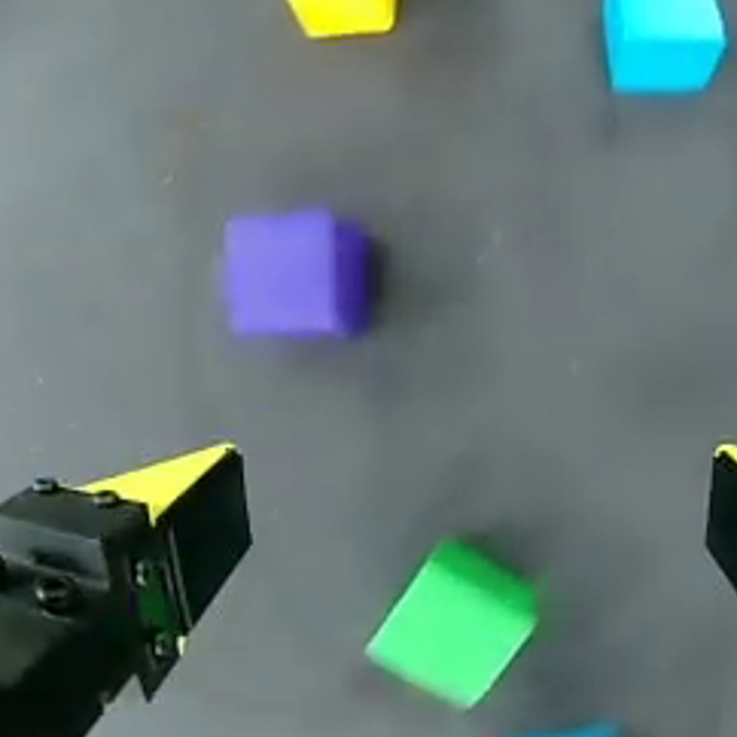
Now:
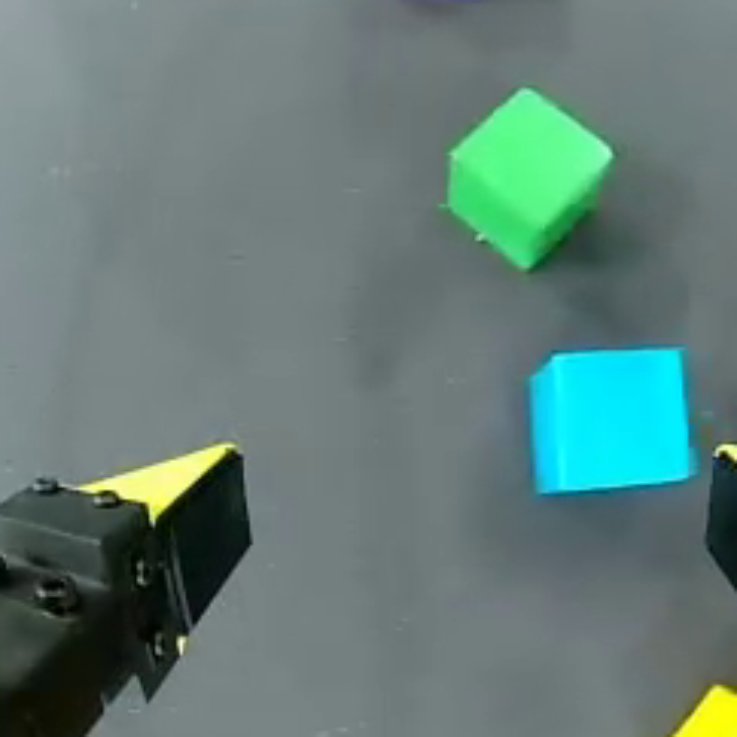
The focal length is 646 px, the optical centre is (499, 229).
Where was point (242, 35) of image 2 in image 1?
[137, 420]
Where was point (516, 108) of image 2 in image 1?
[418, 589]
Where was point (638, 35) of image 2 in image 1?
[573, 332]
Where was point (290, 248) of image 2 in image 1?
[261, 658]
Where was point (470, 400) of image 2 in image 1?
out of view
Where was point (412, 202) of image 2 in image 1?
[355, 610]
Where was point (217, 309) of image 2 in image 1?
[223, 707]
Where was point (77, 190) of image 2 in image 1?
hidden
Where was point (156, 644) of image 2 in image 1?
on the gripper
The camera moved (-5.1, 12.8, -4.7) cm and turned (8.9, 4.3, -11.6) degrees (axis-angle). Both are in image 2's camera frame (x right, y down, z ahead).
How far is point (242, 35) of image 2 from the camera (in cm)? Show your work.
Same point in image 1: (137, 420)
Lens distortion: too large to triangulate
Depth by eye ≈ 20.4 cm
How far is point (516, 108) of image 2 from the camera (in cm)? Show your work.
Same point in image 1: (418, 589)
Lens distortion: too large to triangulate
Depth by eye ≈ 16.4 cm
